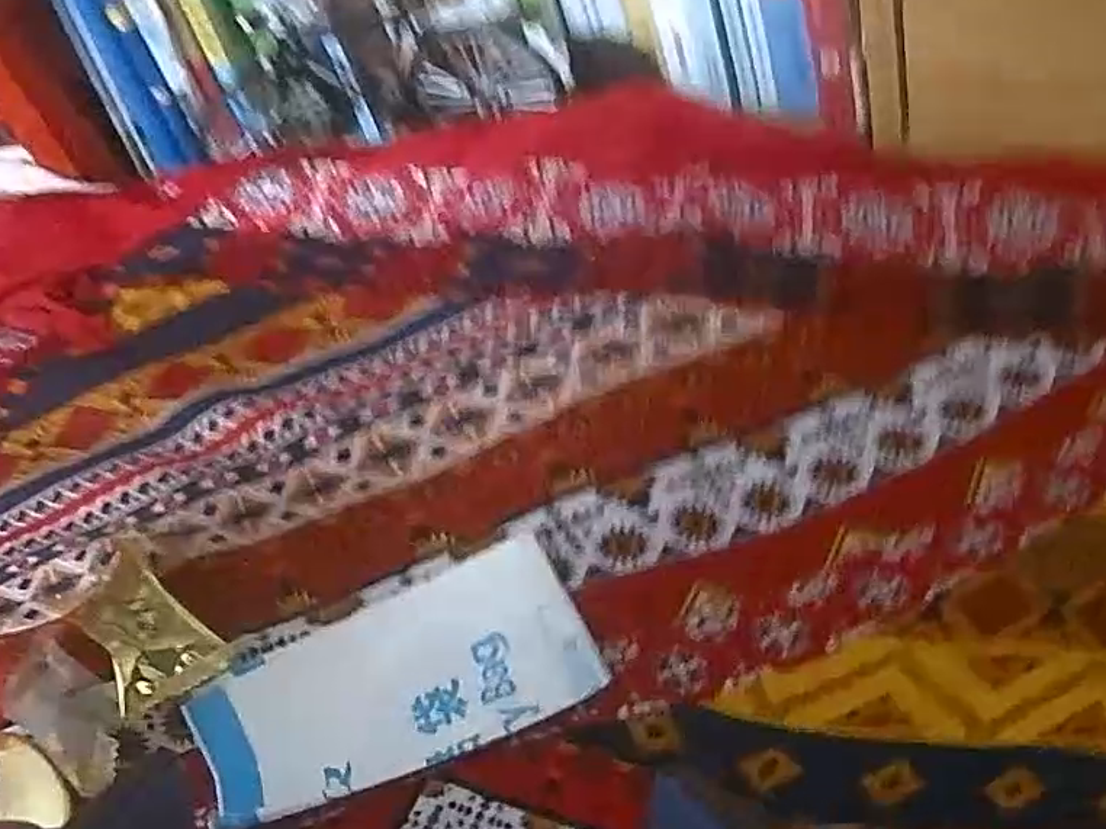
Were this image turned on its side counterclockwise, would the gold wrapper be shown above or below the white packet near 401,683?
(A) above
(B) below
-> (B) below
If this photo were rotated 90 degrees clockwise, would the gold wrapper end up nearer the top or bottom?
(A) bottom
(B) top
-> (B) top
